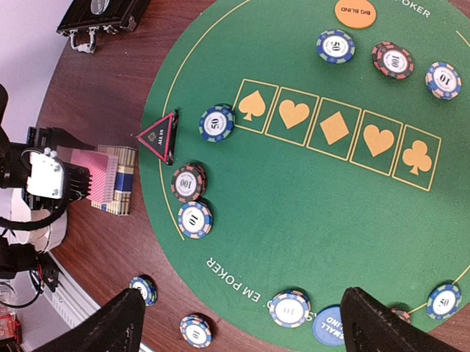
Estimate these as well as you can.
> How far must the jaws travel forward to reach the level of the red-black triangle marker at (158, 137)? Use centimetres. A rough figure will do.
22 cm
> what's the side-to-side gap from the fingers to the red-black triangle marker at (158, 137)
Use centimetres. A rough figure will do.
Left 10 cm
